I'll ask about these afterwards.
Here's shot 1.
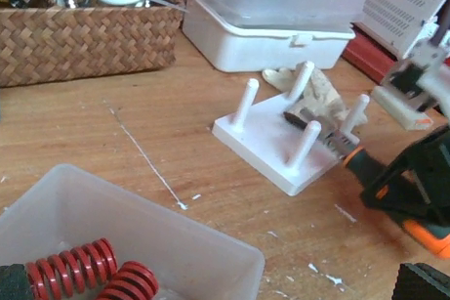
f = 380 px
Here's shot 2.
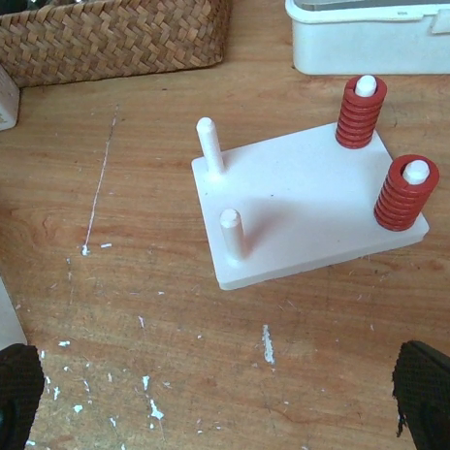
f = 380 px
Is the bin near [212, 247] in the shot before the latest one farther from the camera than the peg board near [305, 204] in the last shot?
no
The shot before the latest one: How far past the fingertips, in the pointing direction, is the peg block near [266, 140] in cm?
32.0
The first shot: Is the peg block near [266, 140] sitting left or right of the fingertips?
right
